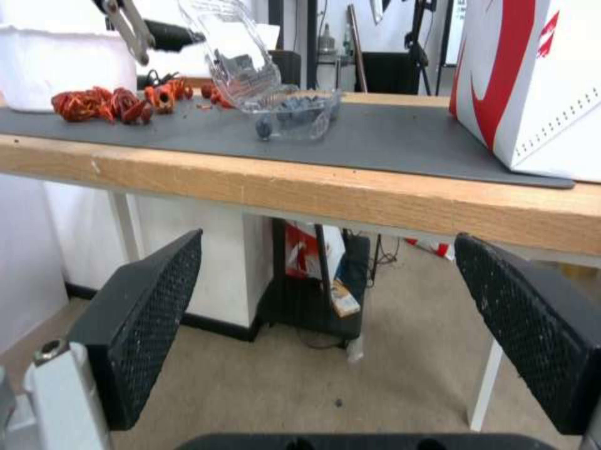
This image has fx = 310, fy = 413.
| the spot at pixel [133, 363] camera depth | 3.0 in |
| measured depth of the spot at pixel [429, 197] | 7.9 in |
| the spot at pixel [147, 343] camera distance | 3.2 in |
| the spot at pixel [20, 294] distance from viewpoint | 49.8 in |
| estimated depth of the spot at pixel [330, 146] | 12.1 in |
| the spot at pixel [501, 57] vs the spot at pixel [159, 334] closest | the spot at pixel [159, 334] |
